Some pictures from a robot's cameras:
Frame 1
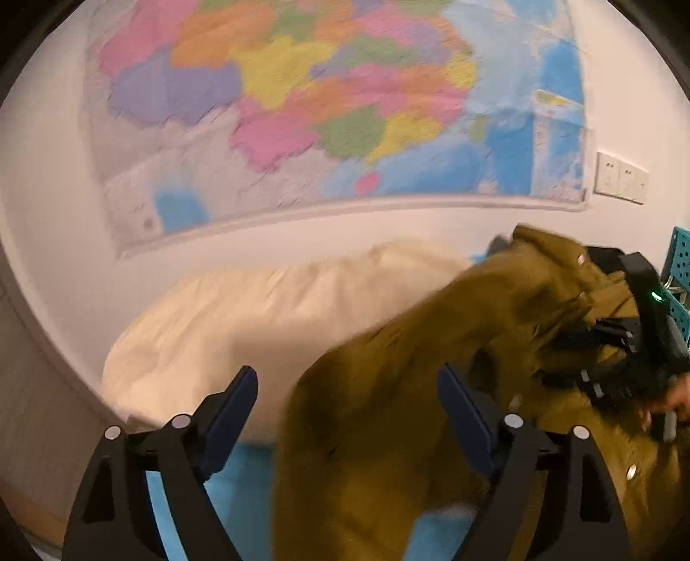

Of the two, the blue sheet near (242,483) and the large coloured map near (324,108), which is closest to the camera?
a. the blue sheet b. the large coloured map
a
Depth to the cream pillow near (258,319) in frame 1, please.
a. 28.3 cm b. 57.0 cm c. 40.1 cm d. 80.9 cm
a
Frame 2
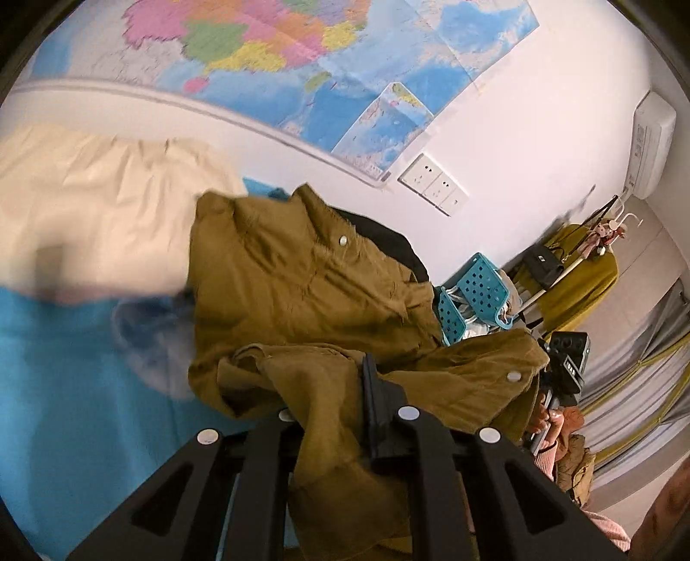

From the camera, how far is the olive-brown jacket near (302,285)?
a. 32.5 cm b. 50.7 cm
a
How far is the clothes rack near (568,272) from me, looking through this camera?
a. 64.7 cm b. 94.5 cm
b
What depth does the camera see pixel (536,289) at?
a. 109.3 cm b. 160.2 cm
a
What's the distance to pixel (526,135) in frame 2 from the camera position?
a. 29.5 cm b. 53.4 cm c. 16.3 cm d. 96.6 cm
b
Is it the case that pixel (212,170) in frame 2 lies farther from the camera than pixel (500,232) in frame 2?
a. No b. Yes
a
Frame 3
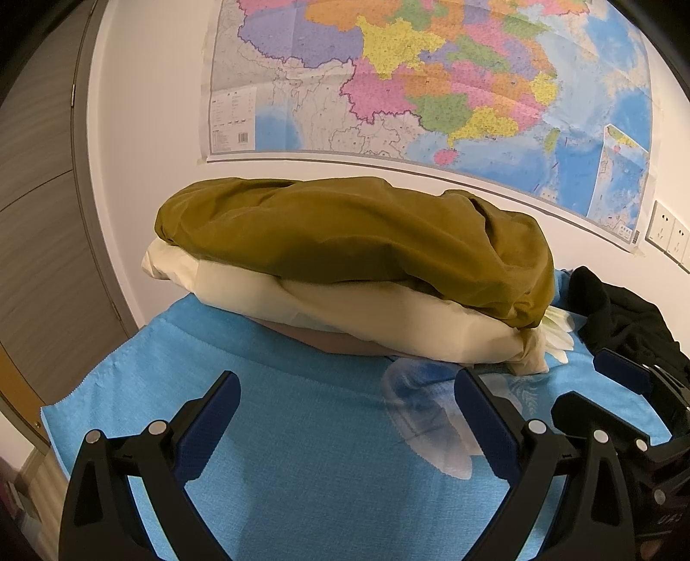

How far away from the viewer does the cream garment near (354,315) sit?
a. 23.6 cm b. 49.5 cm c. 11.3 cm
a
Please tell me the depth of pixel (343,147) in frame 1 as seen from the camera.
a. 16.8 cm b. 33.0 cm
b
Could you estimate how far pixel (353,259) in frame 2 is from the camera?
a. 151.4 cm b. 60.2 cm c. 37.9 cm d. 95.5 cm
c
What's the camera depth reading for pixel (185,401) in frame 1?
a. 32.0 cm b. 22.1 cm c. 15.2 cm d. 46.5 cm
b
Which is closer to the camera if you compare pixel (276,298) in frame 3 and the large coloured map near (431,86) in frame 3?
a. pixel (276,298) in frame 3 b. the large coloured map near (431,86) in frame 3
a
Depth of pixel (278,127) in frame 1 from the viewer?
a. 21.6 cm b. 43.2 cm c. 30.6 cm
c
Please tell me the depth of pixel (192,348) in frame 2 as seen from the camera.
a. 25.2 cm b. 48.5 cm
a
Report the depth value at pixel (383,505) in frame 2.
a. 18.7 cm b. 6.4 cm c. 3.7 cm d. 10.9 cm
b
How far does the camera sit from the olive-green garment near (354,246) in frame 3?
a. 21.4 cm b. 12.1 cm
a
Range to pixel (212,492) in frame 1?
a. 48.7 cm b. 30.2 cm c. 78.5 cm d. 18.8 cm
d
